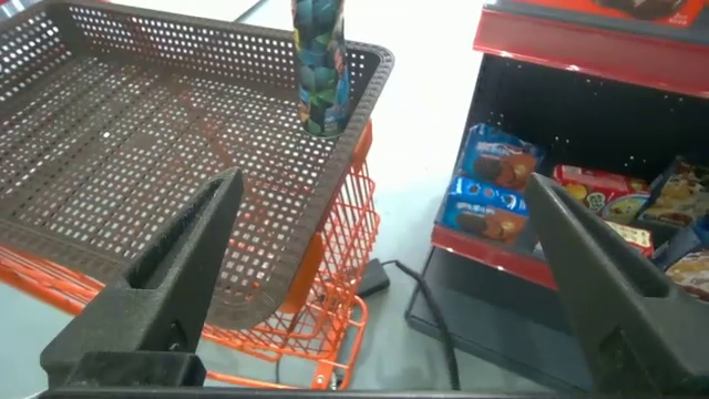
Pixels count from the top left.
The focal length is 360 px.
Along the viewing direction, how far away is point (32, 175)? Report lengths in cm. Leave out the unit. 39.6
Which of point (502, 146) and point (613, 318) is at the greater distance from the camera? point (502, 146)
So how far away from us is point (145, 284) in this picture? Report lengths in cm. Leave out the unit. 8.5
Say which is more distant from the camera: point (33, 213) or point (681, 204). point (681, 204)
What distance is there between point (681, 204) and point (502, 146)? Report lengths in cm. Leave out the unit. 26.2
How much is the distance from point (32, 175) to point (145, 284)? Report lengths in cm. Leave out the unit. 43.7
